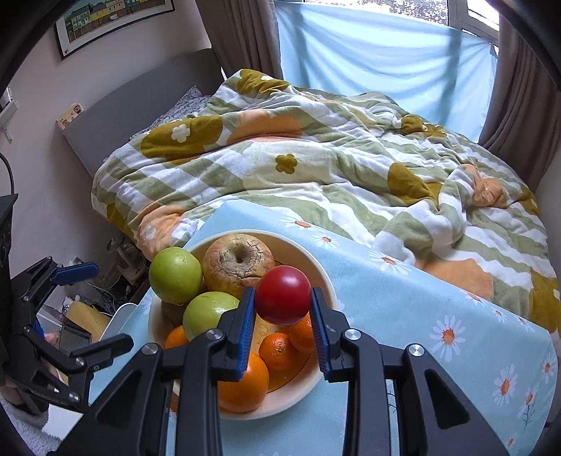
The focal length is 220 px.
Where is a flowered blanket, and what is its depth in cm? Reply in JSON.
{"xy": [361, 168], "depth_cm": 55.6}
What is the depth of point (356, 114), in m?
0.71
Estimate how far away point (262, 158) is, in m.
0.61
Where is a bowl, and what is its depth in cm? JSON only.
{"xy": [291, 387], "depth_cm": 16.1}
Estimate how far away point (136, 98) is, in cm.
75.4
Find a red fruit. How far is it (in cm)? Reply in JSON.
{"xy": [283, 293], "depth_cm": 10.7}
